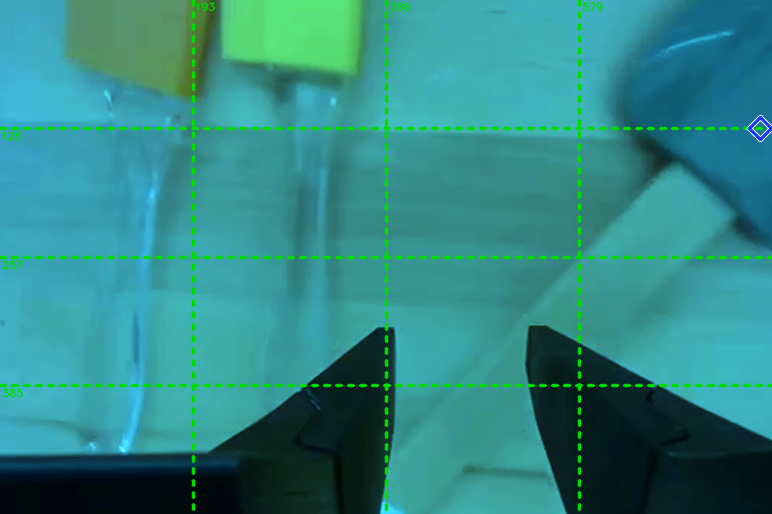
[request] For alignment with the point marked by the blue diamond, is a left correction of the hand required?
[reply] no
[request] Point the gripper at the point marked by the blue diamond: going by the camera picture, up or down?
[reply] up
